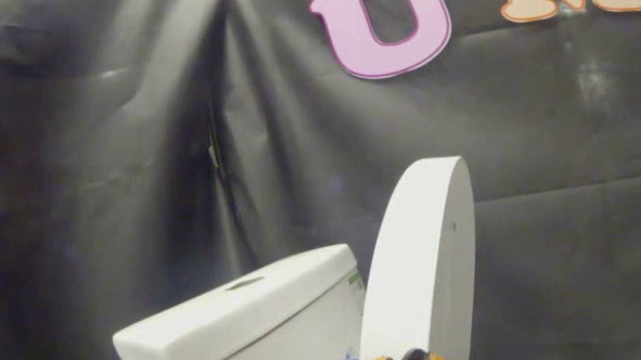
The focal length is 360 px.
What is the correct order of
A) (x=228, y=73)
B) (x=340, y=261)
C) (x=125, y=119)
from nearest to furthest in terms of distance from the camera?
(x=340, y=261) → (x=125, y=119) → (x=228, y=73)

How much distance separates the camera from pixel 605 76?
1.615 feet

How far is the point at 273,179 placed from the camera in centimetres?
77.6

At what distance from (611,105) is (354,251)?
63.7cm

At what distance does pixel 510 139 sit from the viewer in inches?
23.53

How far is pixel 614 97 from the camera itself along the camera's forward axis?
48.6cm

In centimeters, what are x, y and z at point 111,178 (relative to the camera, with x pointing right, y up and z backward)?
(-39.9, 1.9, -58.8)

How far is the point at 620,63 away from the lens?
472mm

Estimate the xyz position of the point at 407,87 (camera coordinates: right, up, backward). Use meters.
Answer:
(0.170, 0.226, -0.707)

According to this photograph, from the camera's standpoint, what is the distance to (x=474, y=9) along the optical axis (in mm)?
615

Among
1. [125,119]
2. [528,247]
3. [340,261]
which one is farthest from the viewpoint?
[125,119]

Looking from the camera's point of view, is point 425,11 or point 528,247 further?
point 425,11

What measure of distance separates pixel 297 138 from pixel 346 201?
20.2 cm

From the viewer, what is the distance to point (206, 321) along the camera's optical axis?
0.247 meters

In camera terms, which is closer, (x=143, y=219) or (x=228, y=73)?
(x=143, y=219)

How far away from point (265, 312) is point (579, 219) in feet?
1.895

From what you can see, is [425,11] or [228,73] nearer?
[425,11]

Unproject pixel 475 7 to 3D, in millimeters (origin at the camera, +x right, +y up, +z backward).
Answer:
(289, 430, -613)

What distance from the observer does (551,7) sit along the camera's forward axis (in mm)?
528

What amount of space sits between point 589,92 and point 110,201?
914mm

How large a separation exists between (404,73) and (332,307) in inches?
22.12

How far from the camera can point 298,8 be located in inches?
32.98

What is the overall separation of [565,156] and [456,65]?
30.1 cm
